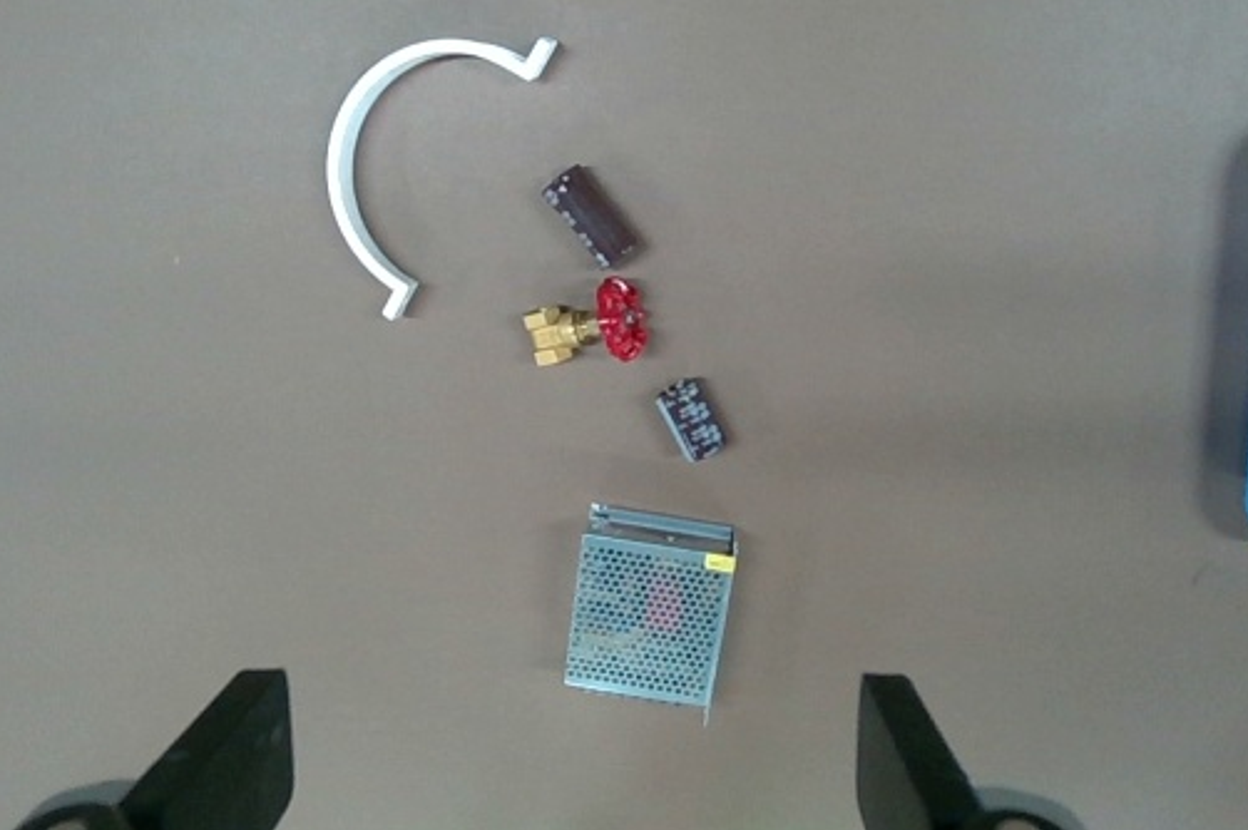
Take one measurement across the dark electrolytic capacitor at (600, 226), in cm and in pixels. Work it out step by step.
Actual size ≈ 6.3 cm
Edges: (560, 176), (626, 258)
Apparent size = √((626 − 560)² + (258 − 176)²) = 105 px
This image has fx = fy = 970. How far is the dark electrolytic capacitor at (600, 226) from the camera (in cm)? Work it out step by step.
Depth = focal length × actual size / apparent size = 970 × 6.3 / 105 = 58.2 cm
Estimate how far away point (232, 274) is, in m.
0.639
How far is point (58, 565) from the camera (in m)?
0.695
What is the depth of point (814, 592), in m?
0.654
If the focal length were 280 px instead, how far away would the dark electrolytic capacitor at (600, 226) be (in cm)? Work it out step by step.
Depth = focal length × actual size / apparent size = 280 × 6.3 / 105 = 16.8 cm
